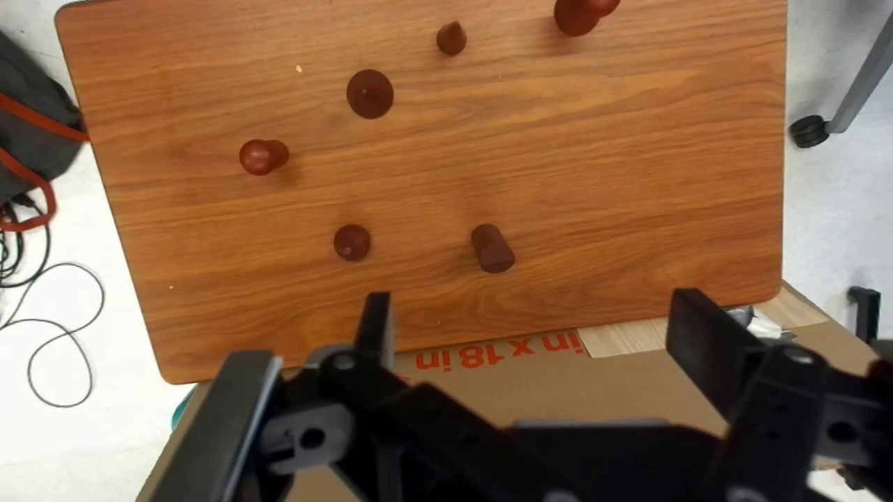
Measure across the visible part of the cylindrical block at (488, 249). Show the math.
Actual size ≈ 2.7 cm
Opposite edges: (476, 256), (506, 241)
Apparent size = √((506 - 476)² + (256 - 241)²) = 34 px
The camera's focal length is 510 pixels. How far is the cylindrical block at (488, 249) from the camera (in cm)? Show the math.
Distance = focal length · actual size / apparent size = 510 · 2.7 / 34 = 40.5 cm
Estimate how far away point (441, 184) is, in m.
0.460
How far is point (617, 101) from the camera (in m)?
0.443
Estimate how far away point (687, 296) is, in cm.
15.2
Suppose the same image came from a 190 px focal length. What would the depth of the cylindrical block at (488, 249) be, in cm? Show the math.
Distance = focal length · actual size / apparent size = 190 · 2.7 / 34 = 15.1 cm
